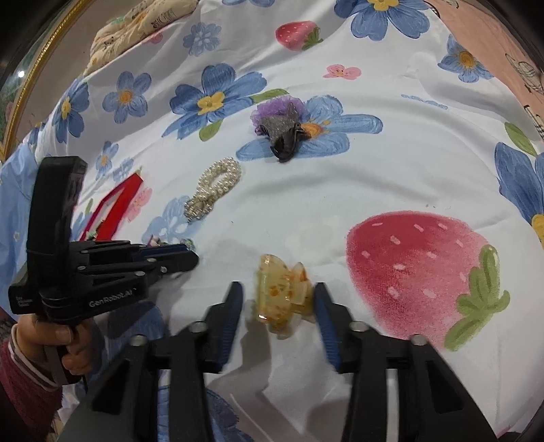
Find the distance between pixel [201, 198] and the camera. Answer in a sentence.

The depth is 23.2 centimeters.

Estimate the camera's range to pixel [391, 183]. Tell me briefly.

Estimated at 15.3 centimeters.

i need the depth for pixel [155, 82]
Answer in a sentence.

I'd say 40.0 centimeters.

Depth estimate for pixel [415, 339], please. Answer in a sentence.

It's 6.2 centimeters away.

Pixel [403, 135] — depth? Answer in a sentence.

The depth is 18.1 centimeters.

